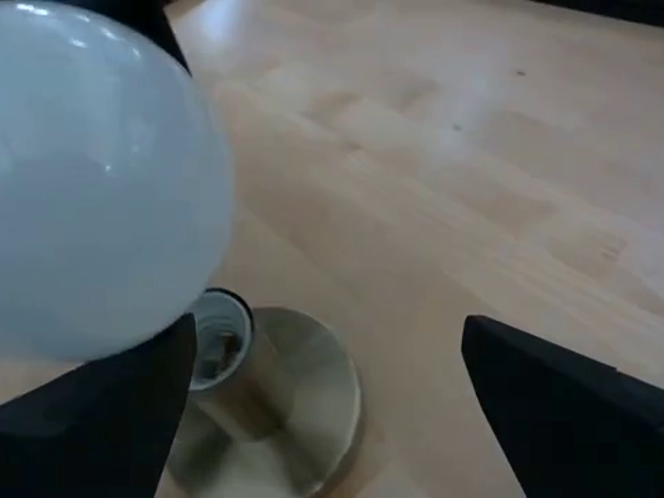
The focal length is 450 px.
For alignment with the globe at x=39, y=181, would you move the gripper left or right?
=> Left
